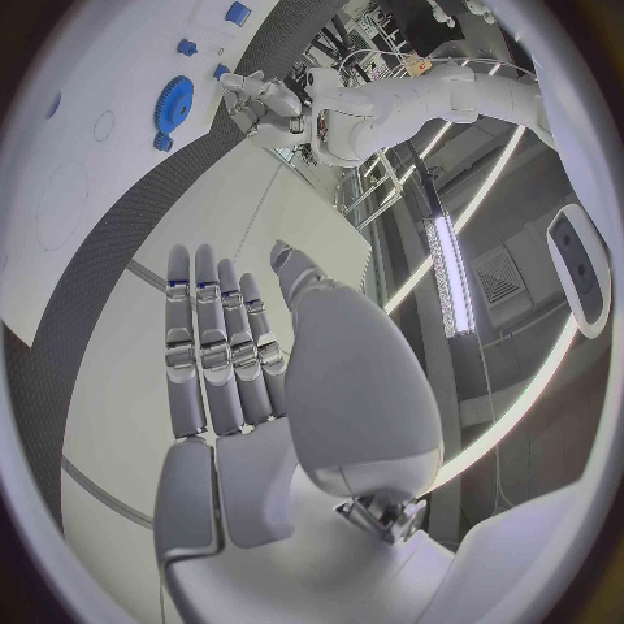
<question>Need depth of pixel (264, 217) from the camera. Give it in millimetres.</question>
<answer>Approximately 1131 millimetres.</answer>
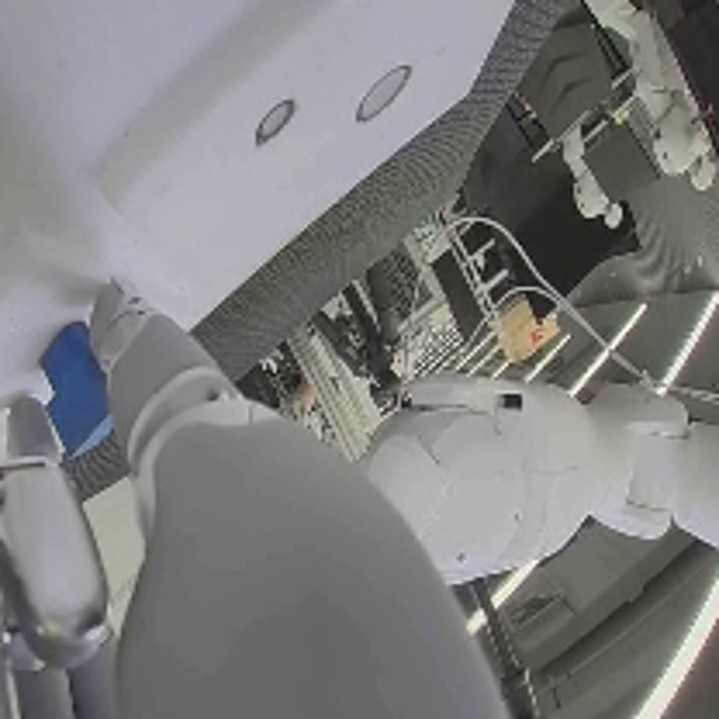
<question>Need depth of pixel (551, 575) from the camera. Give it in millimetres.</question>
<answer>Approximately 3715 millimetres.</answer>
